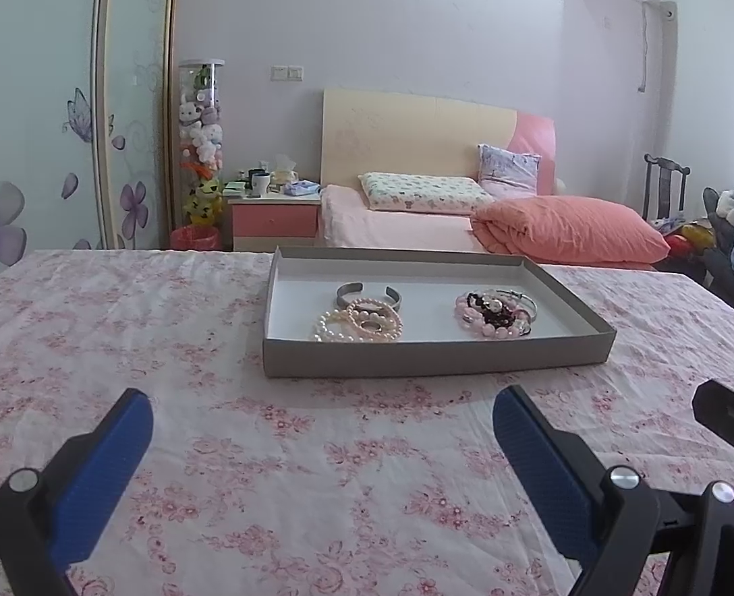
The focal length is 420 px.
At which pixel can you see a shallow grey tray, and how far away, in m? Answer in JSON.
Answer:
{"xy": [433, 355], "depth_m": 0.318}

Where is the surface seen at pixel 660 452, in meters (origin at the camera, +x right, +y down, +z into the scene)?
(0.233, 0.122, 0.248)

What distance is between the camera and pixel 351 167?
7.341ft

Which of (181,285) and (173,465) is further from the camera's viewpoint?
(181,285)

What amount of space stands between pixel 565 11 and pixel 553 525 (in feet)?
10.054

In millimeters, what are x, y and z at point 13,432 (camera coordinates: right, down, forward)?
(-240, 99, 198)

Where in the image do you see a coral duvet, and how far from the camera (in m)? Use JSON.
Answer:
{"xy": [569, 229], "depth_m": 1.290}

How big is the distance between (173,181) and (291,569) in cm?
240.5

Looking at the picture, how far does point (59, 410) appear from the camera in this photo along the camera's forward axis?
23.0 cm

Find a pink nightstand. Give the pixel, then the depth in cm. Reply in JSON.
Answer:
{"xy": [272, 218], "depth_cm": 201.9}

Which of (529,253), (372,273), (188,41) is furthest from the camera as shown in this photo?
(188,41)

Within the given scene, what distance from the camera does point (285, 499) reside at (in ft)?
0.692

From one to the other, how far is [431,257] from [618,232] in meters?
1.175

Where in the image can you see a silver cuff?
(371,293)

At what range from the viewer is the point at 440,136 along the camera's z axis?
7.364 ft

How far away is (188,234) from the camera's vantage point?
1.970 meters

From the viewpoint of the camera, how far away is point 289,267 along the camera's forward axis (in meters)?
0.478

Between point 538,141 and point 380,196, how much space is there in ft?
4.004

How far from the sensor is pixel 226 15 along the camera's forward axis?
180.7 centimetres

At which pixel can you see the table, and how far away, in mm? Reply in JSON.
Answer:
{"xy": [55, 365], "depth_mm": 273}

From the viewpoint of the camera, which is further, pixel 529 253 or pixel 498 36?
pixel 498 36

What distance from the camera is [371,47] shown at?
203.1 cm
